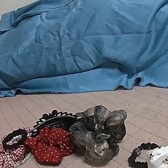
Q1. Find the distance between the surface at (31, 123) and the camera. A rough figure will do. Say it as you would aloud.
A1. Forty-five centimetres

Q2. Find the distance between the surface at (90, 82) and the camera. A rough figure will do. Say it as you would aloud.
A2. Sixty-two centimetres

Q3. Find the distance between the surface at (56, 37) and the camera. A rough figure will do. Say it as you would aloud.
A3. Sixty-four centimetres

Q4. Find the distance between the surface at (12, 30) and the camera. A rough figure will do. Say it as you would aloud.
A4. Eighty-nine centimetres

